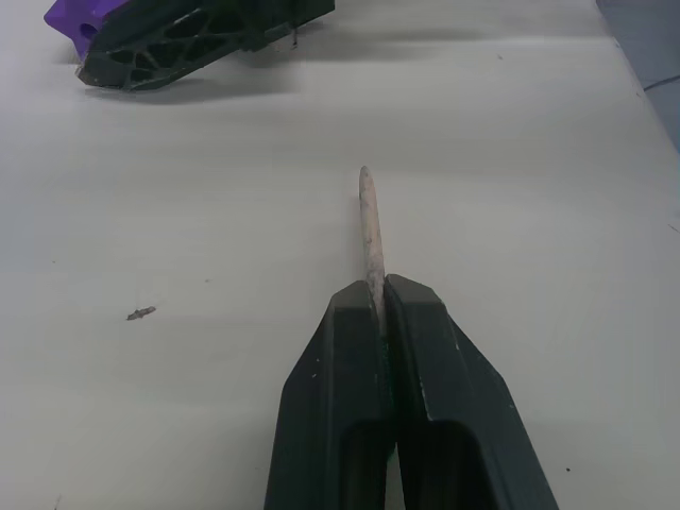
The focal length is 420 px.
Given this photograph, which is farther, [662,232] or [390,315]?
[662,232]

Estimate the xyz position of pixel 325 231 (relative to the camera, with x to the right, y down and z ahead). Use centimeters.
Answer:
(-0.4, -0.6, 11.6)

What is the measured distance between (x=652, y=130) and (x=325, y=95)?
0.381 feet

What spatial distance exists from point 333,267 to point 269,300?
1.8 centimetres

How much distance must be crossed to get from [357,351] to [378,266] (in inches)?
1.37

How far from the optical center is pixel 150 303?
0.109m

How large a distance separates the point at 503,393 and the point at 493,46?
160mm

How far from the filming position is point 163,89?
6.44 inches

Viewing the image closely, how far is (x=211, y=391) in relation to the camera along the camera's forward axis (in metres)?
0.093

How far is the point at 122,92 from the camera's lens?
0.164 meters

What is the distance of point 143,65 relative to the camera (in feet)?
0.488

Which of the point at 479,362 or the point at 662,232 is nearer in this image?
the point at 479,362

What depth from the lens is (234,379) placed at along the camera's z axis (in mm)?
94

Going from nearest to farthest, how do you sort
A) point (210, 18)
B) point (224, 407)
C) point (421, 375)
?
point (421, 375)
point (224, 407)
point (210, 18)

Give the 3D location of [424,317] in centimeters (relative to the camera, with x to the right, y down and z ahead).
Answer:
(1.5, 1.1, 7.2)

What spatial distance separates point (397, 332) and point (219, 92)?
0.129m

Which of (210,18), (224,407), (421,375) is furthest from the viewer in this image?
(210,18)

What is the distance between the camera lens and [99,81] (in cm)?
15.5

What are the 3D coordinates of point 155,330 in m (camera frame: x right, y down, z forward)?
(-0.046, 0.020, 0.104)

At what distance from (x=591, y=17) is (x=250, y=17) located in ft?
0.511

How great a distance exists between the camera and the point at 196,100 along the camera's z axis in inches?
6.26

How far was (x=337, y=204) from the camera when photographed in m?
0.121

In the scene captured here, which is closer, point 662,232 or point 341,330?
point 341,330
